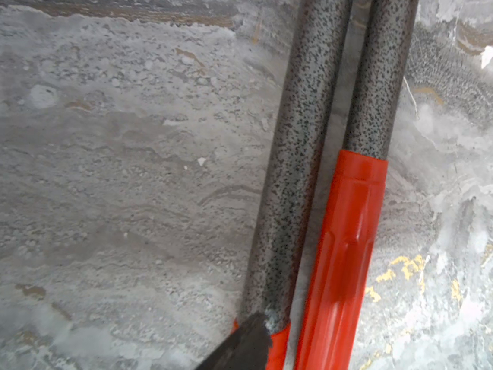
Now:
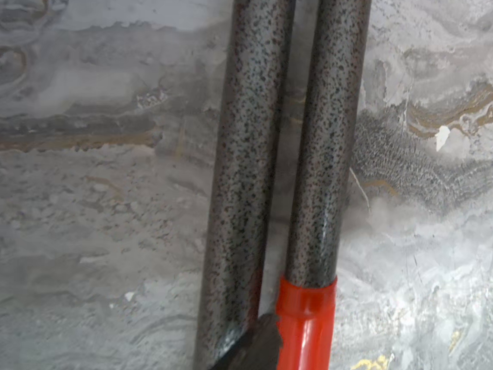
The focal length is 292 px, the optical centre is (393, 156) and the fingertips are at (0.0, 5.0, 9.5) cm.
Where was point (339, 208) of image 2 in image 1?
[392, 101]
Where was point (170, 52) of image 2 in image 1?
out of view
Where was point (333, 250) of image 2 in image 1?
[388, 131]
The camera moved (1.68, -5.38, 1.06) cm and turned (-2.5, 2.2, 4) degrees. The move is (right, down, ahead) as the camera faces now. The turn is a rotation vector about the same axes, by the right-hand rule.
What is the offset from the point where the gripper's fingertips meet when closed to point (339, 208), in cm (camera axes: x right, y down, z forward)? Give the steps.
Match in image 1: (392, 101)
Lens distortion: small
Without the rotation = (392, 101) rotated by (2.5, -2.2, -4) degrees = (376, 88)
Parallax in y = 88 − 208 = -120 px
Pixels from centre = 88 − 156 = -68 px
Depth = (focal length × move down − pixels from centre × move ahead) / parallax = (292 × (-5.38) − (-68) × 1.06) / (-120) = (-1570.96 − (-72.08)) / (-120) = -1498.88 / (-120) = 12.5 cm
Right of the camera = (x − centre x) × depth / focal length = (339 − 393) × 12.5 / 292 = -2.3 cm
Down from the camera = (y − centre y) × depth / focal length = (208 − 156) × 12.5 / 292 = 2.2 cm
Offset = (right, down, depth) − fingertips = (-2.3, 2.2, 12.5) − (0.0, 5.0, 9.5) = (-2.3, -2.8, 3.0) cm
Would closing now pinch that exact spot? no
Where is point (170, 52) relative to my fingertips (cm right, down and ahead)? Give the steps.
Match in image 1: out of view, so can't triangulate
Estimated depth ≈ 12.6 cm
Right of the camera ≈ -9.7 cm
Down from the camera ≈ -4.2 cm
Offset = (right, down, depth) − fingertips = (-9.7, -4.2, 12.6) − (0.0, 5.0, 9.5) = (-9.7, -9.2, 3.1) cm
Would closing now pinch that exact spot? no
